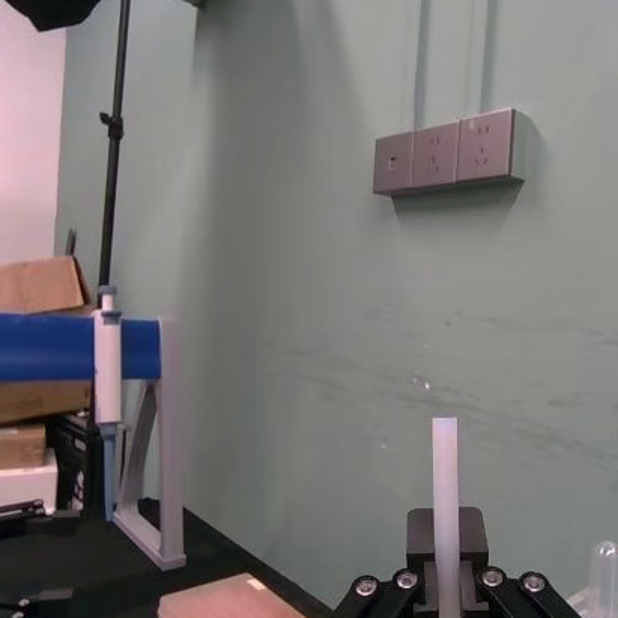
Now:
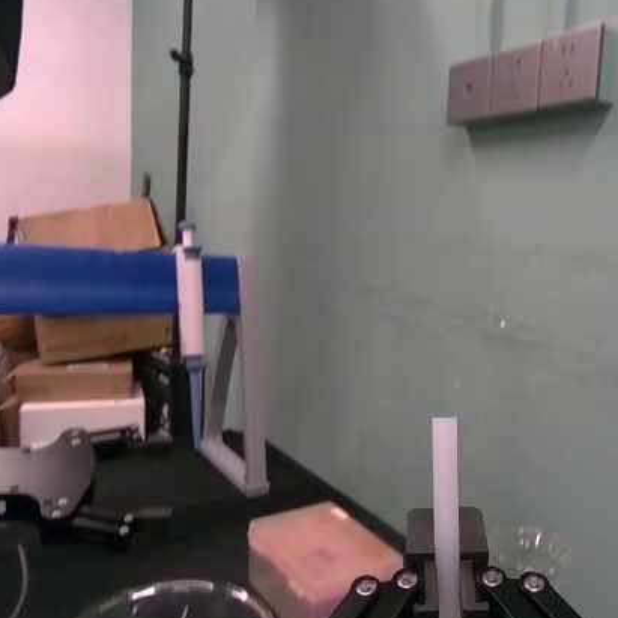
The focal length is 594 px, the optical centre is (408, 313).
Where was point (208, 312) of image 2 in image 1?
[126, 377]
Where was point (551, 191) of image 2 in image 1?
[470, 259]
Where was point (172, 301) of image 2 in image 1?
[87, 366]
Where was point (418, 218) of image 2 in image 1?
[345, 283]
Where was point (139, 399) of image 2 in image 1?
[51, 466]
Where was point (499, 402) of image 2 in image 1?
[424, 464]
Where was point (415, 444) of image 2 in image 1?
[342, 509]
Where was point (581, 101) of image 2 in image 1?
[495, 177]
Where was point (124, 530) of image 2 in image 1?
[18, 615]
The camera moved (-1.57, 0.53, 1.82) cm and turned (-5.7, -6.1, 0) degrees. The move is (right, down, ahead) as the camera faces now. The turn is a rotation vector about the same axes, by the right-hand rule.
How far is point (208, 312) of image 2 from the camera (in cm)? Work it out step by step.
In image 1: (126, 377)
Lens distortion: small
Corrected for the turn = (126, 377) rotated by (5.7, 6.1, 0) degrees = (201, 316)
Disparity in x = 201 - 208 = -7 px, too small to triangulate
Estimated depth ≈ 67.8 cm
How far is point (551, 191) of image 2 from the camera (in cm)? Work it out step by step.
In image 1: (470, 259)
Lens distortion: small
Corrected for the turn = (470, 259) rotated by (5.7, 6.1, 0) degrees = (536, 197)
Disparity in x = 536 - 551 = -15 px
Pixels from centre = 536 - 408 = 128 px
Depth = (focal length × move right - pixels from centre × move ahead) / disparity = (594 × (-1.57) - 128 × 1.82) / (-15) = (-932.58 - 232.96) / (-15) = -1165.54 / (-15) = 77.7 cm
